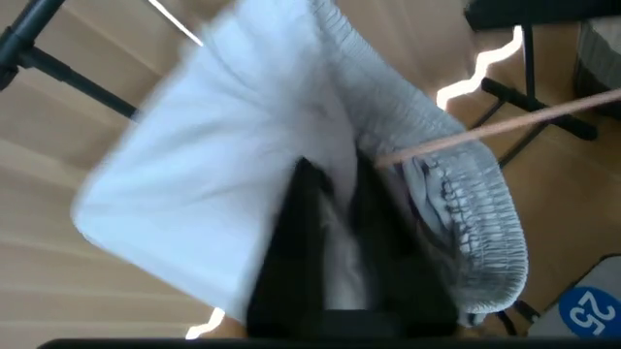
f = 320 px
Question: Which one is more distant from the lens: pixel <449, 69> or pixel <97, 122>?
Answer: pixel <449, 69>

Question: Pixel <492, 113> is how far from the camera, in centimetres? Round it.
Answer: 117 centimetres

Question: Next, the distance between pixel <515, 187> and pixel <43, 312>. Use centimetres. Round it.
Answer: 154 centimetres

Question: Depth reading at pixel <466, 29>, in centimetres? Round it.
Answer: 106 centimetres

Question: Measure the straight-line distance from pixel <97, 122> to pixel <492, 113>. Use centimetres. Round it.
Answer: 124 centimetres

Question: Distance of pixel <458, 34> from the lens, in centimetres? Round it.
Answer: 107 centimetres

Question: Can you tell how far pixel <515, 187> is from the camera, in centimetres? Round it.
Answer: 104 centimetres

